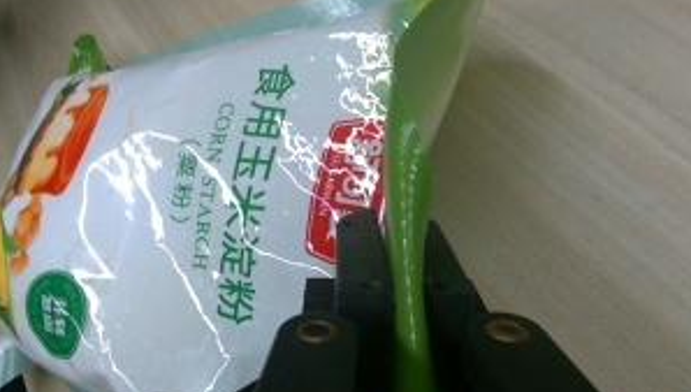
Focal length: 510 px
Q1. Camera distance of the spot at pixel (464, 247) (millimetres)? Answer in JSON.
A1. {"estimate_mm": 147}

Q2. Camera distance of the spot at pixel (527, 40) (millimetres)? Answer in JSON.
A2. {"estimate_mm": 161}

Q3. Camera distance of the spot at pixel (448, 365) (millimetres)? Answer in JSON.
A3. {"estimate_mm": 75}

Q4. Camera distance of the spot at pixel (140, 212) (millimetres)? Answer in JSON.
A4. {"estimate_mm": 125}

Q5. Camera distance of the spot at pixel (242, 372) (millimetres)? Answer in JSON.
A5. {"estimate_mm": 106}

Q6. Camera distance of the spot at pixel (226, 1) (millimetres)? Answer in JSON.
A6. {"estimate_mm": 224}

